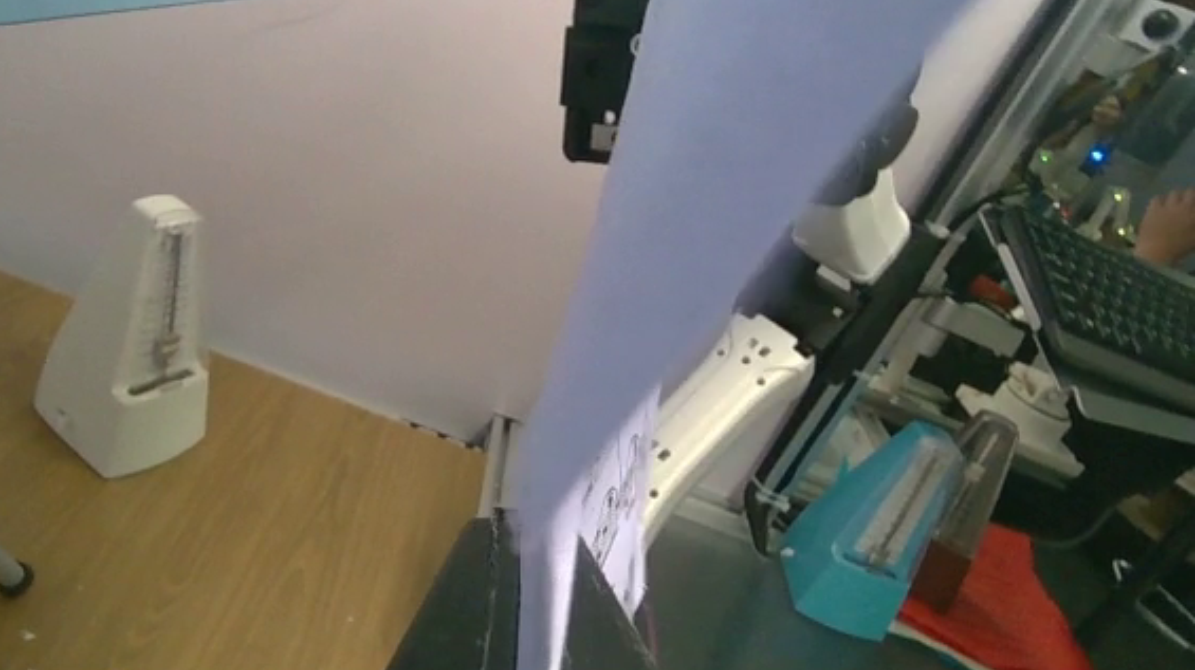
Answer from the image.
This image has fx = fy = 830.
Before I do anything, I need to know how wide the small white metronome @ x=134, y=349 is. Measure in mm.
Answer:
about 105 millimeters
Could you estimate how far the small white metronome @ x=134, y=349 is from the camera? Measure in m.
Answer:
about 0.597 meters
